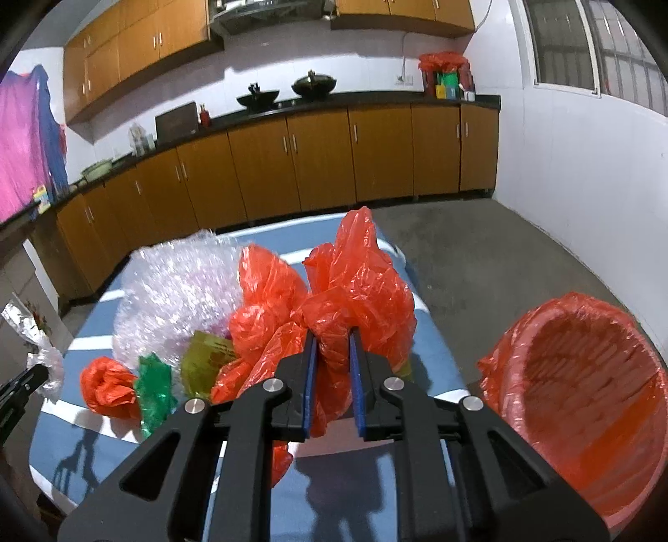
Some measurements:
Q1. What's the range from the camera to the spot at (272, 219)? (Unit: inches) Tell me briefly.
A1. Estimated at 69.1 inches.

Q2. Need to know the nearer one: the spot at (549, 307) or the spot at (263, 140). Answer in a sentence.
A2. Pretty sure it's the spot at (549, 307).

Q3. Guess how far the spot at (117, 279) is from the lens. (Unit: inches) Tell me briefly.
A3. 16.2 inches from the camera.

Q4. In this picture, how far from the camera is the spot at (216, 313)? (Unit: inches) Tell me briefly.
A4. 8.5 inches from the camera.

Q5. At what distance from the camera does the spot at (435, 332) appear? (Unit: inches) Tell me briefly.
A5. Close to 9.4 inches.

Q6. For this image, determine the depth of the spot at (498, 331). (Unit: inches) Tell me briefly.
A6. Roughly 31.1 inches.

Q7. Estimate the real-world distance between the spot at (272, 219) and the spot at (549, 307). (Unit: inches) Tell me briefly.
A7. Around 68.1 inches, point to point.

